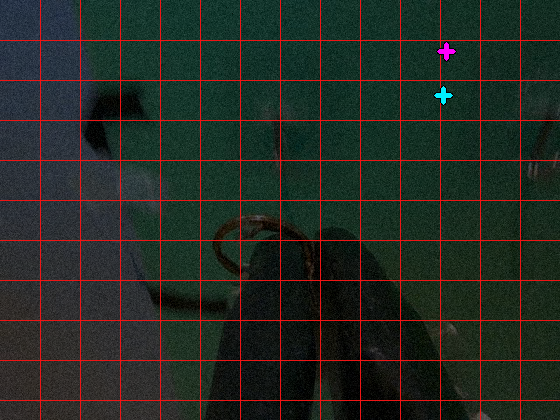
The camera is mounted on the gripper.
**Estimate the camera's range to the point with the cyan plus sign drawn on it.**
138 mm

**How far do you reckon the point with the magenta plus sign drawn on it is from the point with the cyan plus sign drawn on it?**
16 mm

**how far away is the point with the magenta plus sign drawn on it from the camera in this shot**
131 mm

